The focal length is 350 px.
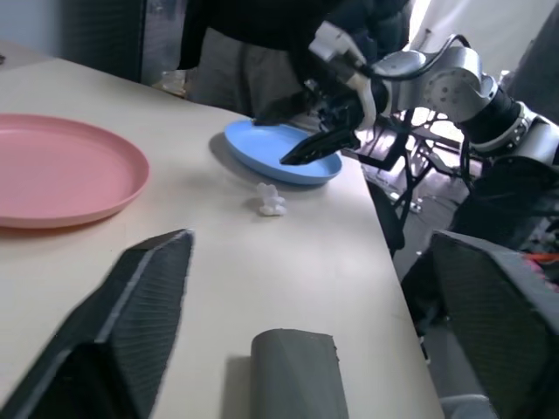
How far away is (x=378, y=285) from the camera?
0.361 meters

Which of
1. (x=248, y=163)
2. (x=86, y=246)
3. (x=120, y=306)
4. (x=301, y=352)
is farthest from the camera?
(x=248, y=163)

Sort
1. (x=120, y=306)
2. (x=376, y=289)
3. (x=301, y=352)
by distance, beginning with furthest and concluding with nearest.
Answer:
(x=376, y=289), (x=301, y=352), (x=120, y=306)

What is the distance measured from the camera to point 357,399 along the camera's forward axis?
23.7 cm

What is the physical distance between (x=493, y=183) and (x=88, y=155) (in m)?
0.486

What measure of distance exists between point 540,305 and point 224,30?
0.898 meters

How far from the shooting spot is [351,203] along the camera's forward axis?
19.84 inches

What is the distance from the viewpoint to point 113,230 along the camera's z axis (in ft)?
1.016

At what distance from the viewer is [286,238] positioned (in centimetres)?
38.1

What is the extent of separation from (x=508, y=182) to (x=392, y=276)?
185mm

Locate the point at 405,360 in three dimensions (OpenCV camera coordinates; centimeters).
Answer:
(10.6, 12.8, 28.4)

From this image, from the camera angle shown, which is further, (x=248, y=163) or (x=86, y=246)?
(x=248, y=163)

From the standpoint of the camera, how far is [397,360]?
0.926ft

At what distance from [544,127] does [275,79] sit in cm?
58.9

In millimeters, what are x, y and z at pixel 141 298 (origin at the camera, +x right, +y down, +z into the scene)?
(-27, 18, 68)

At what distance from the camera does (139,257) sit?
0.243 ft

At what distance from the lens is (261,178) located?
484 millimetres

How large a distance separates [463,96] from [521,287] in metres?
0.373

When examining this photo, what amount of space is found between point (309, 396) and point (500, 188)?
356 millimetres

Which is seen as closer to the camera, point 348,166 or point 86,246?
point 86,246

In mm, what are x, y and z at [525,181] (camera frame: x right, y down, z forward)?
(290, -32, 396)

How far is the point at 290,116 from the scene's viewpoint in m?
0.415

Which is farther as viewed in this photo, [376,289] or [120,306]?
[376,289]
